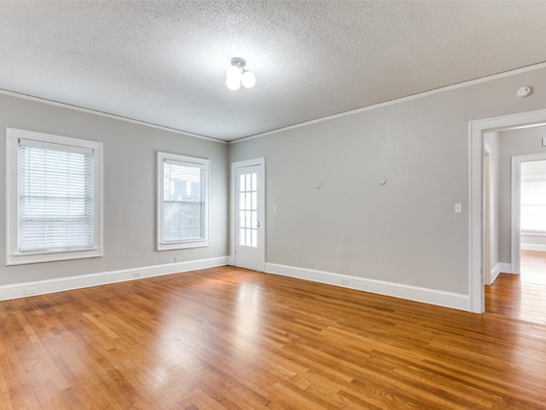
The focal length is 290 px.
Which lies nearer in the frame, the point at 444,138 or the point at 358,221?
the point at 444,138

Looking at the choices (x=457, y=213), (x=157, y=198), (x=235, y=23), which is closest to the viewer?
(x=235, y=23)

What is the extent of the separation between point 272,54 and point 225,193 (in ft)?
13.5

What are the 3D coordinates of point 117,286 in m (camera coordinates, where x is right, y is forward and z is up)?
(-2.47, 4.81, -1.30)

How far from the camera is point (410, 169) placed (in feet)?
13.0

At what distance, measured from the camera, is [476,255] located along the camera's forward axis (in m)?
3.37

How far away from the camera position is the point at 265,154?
5.97m

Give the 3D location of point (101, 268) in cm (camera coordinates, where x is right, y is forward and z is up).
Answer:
(-278, 491, -103)

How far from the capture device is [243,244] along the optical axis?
6.39 metres

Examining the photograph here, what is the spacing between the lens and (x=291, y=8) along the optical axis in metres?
2.27

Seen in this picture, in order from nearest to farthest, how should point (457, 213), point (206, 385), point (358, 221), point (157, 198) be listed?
point (206, 385)
point (457, 213)
point (358, 221)
point (157, 198)

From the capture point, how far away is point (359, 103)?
4.27 metres

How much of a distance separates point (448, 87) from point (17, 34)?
4552 millimetres

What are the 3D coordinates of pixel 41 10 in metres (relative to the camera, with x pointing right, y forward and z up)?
(-1.81, 2.39, 1.53)

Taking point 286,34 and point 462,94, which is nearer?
point 286,34

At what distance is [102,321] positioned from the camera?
332cm

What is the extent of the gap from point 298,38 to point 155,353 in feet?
9.97

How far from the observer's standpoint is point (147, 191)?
5.47m

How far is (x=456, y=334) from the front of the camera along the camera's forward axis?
2.79 m

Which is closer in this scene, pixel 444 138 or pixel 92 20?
pixel 92 20

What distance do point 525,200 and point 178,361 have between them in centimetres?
1042

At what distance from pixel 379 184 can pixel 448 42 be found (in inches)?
78.8

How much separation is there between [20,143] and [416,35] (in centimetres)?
507
